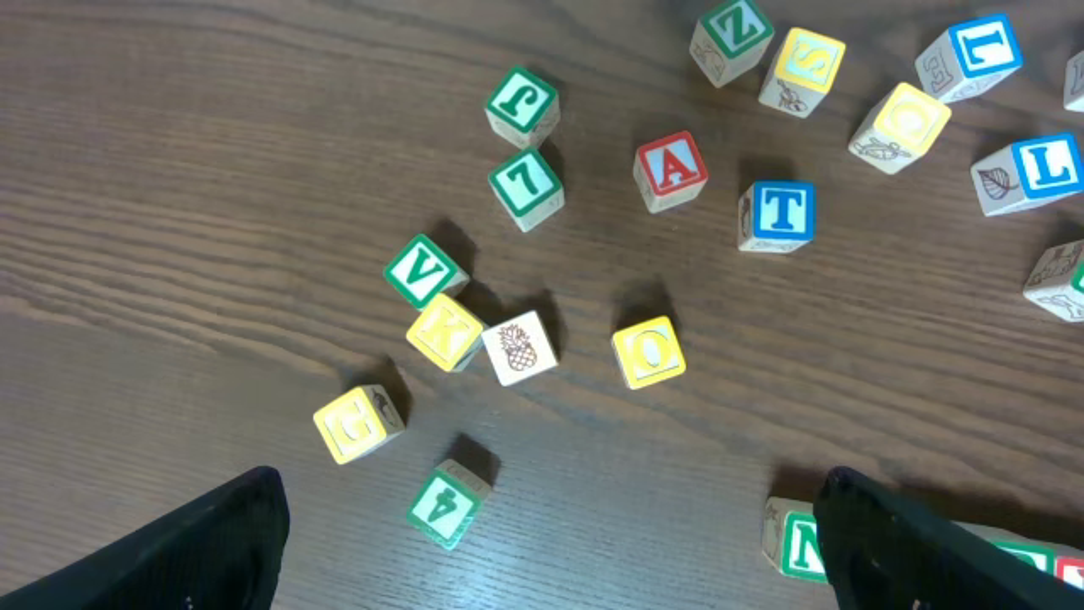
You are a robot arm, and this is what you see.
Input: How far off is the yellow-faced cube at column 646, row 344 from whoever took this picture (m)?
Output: 0.275 m
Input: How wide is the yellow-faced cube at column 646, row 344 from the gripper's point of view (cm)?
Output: 3.1 cm
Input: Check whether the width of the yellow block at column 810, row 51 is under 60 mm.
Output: Yes
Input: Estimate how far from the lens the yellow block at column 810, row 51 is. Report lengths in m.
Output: 0.286 m
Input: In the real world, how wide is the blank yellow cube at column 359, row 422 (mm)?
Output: 38 mm
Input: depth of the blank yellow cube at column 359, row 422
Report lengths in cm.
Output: 28.0 cm
